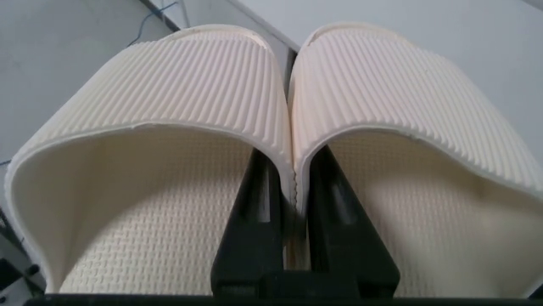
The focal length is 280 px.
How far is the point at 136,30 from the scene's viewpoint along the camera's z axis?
59.70 inches

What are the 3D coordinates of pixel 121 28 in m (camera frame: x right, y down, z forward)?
(-0.812, -0.674, 1.525)

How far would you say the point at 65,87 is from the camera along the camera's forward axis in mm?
1352

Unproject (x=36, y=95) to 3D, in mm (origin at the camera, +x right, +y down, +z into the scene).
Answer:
(-1129, -268, 1342)

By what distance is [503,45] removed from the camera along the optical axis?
1.129 feet

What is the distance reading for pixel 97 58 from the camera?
1426 mm

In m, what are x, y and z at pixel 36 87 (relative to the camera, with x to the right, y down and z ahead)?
(-1.141, -0.309, 1.360)

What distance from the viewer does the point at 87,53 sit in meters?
1.441

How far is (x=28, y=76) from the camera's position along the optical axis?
1393 millimetres

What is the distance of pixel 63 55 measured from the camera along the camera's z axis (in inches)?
56.62

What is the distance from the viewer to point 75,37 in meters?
1.491

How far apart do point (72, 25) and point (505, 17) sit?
6.198 feet

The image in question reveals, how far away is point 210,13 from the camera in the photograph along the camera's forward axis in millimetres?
1088
